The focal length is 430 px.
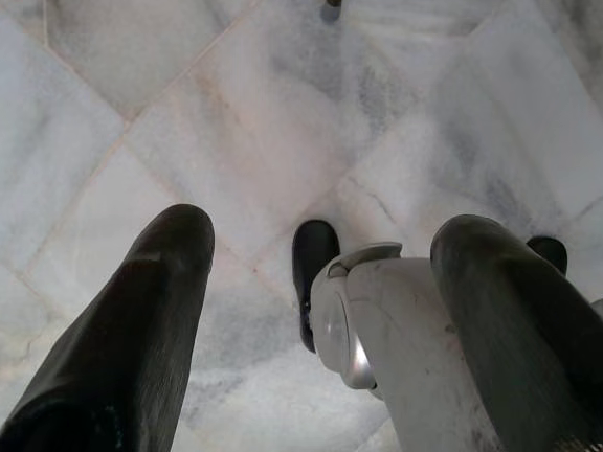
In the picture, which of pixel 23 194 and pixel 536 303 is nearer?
pixel 536 303

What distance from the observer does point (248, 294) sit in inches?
25.26

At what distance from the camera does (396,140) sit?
633 mm

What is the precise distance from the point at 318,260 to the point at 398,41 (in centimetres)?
34.4

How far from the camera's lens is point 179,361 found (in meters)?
0.07

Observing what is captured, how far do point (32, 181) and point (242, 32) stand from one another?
385 millimetres

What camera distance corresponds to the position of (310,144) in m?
0.63

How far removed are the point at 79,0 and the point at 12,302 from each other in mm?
467

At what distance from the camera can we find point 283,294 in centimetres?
64.2

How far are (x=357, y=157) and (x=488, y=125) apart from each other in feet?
0.67

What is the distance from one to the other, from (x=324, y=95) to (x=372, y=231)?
215 millimetres

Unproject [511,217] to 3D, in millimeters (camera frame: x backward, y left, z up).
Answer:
(-647, -318, 14)

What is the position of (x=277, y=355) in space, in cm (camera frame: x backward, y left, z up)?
(-64.9, 3.6, -19.6)

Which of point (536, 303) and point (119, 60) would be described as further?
point (119, 60)

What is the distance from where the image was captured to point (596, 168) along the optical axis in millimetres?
644

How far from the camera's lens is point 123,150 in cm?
62.3

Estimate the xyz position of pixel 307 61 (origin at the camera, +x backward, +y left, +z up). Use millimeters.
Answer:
(-621, -8, 244)

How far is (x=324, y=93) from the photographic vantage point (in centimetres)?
62.5

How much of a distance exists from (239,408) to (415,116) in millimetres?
518

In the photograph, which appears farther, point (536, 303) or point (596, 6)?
point (596, 6)

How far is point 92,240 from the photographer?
2.080 ft
